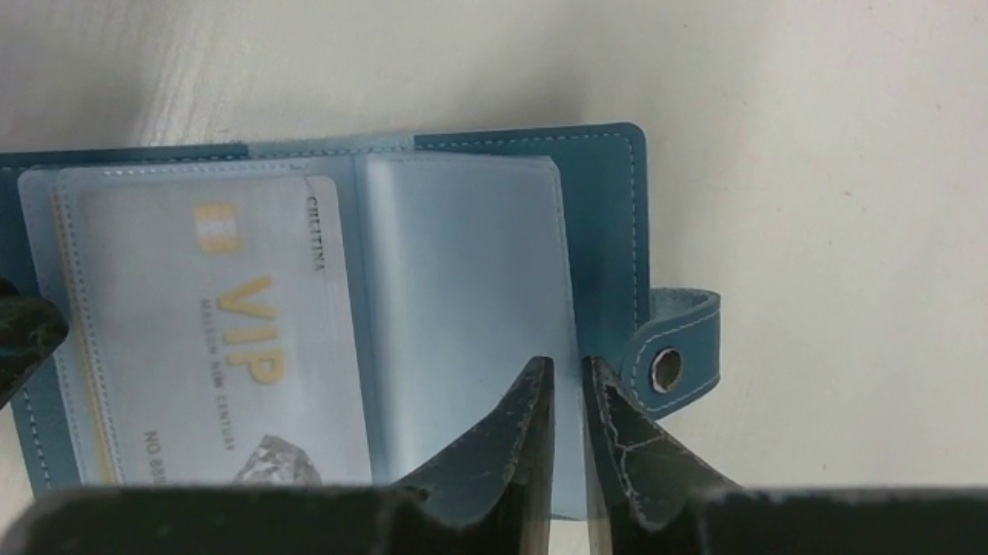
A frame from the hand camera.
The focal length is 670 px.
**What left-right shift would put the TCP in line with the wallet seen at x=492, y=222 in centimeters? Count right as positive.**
-1.8

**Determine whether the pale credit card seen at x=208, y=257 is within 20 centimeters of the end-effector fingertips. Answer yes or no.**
Yes

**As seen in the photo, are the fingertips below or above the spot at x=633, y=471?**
Above

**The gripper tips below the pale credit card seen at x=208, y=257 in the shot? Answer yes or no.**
Yes

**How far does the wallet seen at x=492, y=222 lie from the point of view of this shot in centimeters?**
15.9

